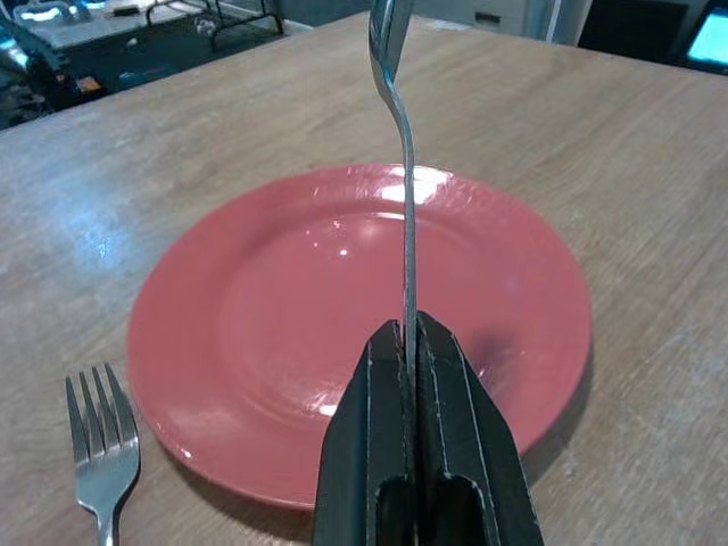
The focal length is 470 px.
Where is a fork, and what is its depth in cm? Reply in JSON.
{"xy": [104, 445], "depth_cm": 19.7}
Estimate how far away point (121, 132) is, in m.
0.433
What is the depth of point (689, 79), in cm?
43.3
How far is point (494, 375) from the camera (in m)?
0.198
